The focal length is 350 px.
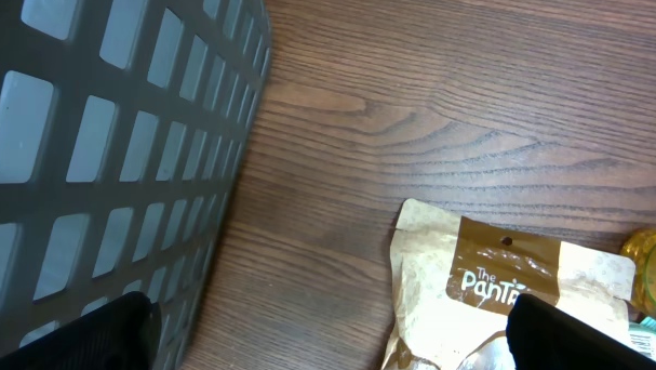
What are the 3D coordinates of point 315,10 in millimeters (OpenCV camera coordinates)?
(-11, -141, 283)

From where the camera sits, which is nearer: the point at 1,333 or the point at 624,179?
the point at 1,333

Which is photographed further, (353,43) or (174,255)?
(353,43)

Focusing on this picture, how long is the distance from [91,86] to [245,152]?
18.6 cm

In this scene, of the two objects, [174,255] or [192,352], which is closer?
[174,255]

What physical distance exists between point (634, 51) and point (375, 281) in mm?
251

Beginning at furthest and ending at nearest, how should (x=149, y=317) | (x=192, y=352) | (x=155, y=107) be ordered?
(x=192, y=352)
(x=155, y=107)
(x=149, y=317)

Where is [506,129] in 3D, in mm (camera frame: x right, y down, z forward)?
(134, -42, 264)

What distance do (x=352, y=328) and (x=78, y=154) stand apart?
0.23 m

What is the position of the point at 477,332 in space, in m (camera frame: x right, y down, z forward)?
(0.099, 0.098, 0.231)

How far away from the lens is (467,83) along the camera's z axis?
0.880ft

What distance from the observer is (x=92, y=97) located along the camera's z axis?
0.344ft

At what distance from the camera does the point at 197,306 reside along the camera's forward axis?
288 mm

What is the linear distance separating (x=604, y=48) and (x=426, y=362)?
10.14 inches

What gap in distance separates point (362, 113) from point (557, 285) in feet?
0.60

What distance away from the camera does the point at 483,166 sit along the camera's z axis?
26.6cm

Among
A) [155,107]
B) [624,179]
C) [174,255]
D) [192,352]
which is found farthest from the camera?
[192,352]

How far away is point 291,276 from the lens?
285mm

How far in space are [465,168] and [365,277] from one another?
4.49 inches

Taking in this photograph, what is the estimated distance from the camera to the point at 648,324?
0.766 ft

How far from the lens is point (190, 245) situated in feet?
0.75

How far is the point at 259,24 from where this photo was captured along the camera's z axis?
22.7cm

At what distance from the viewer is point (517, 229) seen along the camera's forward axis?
0.26 meters
